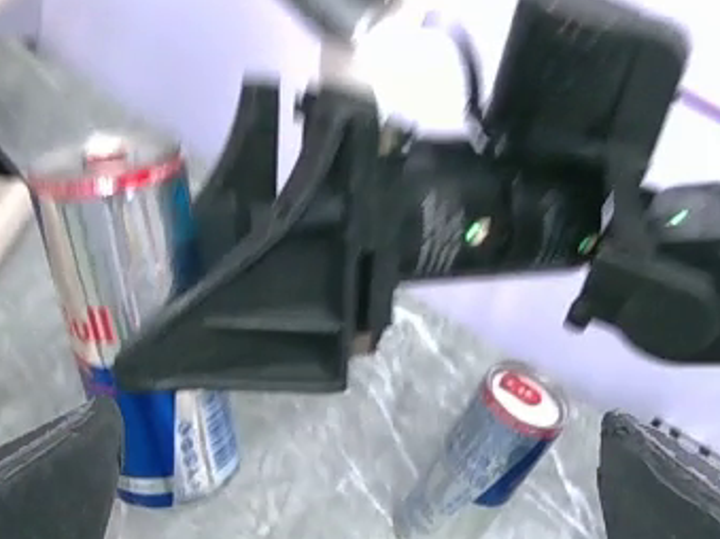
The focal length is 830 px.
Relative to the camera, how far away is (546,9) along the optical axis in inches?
12.09

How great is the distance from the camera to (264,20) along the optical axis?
2.416 ft

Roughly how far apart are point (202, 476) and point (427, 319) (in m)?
0.42

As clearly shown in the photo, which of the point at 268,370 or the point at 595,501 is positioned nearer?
the point at 268,370

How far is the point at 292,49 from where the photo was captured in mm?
734

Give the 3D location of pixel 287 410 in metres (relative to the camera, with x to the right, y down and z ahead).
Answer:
(-0.049, 0.097, 0.566)

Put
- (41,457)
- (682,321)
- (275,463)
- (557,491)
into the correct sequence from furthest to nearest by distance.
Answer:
1. (557,491)
2. (275,463)
3. (682,321)
4. (41,457)

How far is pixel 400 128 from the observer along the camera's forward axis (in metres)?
0.29

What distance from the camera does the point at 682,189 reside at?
359 mm

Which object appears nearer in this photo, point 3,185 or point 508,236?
point 508,236

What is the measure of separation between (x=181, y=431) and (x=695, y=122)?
18.33 inches

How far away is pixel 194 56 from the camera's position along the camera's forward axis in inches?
30.84

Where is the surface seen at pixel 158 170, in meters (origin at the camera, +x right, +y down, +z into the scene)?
(-0.067, -0.033, 0.283)

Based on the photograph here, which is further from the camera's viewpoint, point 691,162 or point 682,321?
point 691,162

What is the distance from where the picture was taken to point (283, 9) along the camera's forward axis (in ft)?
2.37

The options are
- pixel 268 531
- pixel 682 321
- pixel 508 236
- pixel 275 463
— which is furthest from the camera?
pixel 275 463

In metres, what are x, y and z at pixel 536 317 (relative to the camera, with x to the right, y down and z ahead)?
(0.155, 0.042, 0.726)

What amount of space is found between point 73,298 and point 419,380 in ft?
1.29

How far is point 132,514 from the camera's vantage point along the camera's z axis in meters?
0.46

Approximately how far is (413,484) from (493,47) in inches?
13.41

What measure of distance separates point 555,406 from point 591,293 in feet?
0.47

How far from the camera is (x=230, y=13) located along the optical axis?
0.75m

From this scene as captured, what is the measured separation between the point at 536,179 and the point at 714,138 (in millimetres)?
330
